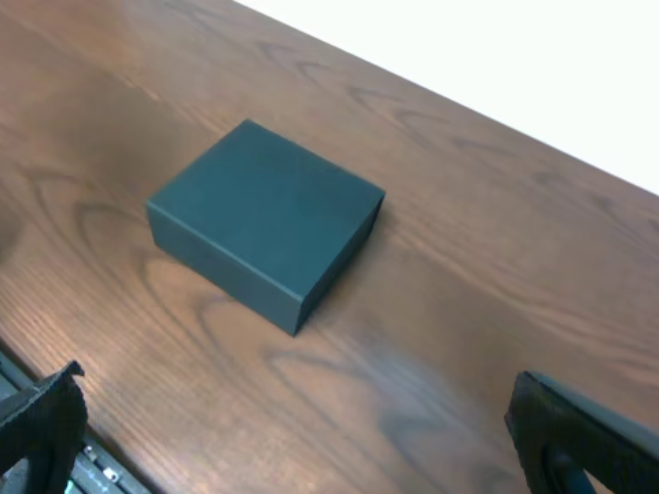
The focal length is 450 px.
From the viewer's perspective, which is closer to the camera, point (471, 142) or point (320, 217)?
point (320, 217)

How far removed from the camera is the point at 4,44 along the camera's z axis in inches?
27.92

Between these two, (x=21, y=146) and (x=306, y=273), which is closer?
(x=306, y=273)

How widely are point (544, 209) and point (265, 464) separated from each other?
20.46 inches

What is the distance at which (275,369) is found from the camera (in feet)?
1.502

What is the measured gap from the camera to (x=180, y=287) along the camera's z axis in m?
0.495

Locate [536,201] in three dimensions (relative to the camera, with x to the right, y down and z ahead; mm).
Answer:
(300, -67, 676)

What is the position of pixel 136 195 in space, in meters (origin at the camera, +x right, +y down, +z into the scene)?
(-0.253, -0.067, 0.563)

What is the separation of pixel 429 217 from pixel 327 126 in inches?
8.66

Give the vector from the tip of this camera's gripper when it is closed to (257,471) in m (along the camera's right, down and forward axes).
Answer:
(-0.058, 0.169, 0.305)

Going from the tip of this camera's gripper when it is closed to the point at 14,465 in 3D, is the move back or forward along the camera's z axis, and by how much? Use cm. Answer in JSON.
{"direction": "back", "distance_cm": 2.4}

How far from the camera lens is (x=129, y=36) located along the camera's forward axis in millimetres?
773

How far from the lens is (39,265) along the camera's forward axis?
1.577 feet

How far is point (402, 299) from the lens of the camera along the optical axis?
53.5cm

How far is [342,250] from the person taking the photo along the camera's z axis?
465mm

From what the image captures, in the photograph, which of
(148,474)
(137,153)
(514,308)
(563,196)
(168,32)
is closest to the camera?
(148,474)

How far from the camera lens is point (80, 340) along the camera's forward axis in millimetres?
439

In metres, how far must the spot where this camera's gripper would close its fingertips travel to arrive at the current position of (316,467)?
0.358

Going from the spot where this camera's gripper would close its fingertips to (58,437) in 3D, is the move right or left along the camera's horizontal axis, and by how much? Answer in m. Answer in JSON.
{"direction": "left", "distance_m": 0.044}

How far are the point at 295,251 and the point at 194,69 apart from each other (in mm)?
471

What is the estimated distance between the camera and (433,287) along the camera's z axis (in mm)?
553

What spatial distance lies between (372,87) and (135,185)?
0.445 m

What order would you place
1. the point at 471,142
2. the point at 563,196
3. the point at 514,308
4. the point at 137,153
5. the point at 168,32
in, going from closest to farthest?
the point at 514,308 < the point at 137,153 < the point at 563,196 < the point at 471,142 < the point at 168,32

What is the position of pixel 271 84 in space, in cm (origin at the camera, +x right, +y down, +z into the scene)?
(-10.0, -27.6, 74.8)

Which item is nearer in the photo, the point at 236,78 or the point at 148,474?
the point at 148,474

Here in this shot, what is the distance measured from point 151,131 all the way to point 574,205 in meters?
0.634

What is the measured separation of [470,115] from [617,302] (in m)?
0.373
